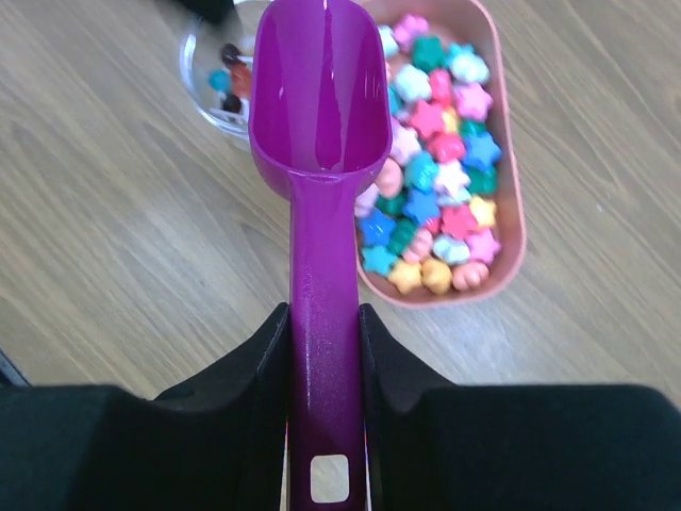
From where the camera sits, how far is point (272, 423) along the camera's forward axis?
9.4 cm

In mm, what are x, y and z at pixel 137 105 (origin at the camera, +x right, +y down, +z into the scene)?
(-143, -106, 288)

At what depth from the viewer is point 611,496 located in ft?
0.096

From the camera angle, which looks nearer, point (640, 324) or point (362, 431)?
point (362, 431)

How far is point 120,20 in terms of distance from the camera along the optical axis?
0.289m

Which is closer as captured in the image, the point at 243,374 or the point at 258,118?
the point at 243,374

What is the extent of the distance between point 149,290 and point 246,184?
9.9cm

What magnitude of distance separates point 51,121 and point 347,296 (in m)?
0.282

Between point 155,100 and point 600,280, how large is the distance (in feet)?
1.090

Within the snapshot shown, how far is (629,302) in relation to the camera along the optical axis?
0.285m

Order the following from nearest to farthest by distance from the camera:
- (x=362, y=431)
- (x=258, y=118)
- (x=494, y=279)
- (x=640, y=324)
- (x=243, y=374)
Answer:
(x=243, y=374), (x=362, y=431), (x=258, y=118), (x=494, y=279), (x=640, y=324)

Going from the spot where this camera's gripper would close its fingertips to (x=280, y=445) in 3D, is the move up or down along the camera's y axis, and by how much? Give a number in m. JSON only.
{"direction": "down", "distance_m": 0.027}

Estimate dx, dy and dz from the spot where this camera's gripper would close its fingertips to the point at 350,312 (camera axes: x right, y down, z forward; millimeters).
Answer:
(8, -3, -23)

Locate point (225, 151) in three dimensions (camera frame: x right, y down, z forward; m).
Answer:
(-0.082, -0.073, 0.288)

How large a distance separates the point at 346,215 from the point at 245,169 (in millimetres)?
170

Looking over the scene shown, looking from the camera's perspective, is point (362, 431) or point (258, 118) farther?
point (258, 118)

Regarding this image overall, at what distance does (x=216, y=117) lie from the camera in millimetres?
287

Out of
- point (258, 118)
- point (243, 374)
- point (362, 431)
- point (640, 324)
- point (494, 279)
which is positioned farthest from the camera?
point (640, 324)

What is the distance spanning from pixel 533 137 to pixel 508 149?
56 millimetres

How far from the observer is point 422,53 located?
266mm

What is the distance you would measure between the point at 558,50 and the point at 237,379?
1.034 feet

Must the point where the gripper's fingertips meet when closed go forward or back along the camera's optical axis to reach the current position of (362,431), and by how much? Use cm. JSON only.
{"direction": "back", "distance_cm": 3.2}

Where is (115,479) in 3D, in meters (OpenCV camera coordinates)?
(-0.021, 0.020, 0.038)

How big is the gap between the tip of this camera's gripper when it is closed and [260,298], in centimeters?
14.7

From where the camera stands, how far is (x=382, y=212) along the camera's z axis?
0.266 m

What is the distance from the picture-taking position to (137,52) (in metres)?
0.289

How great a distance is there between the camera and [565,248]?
0.286 meters
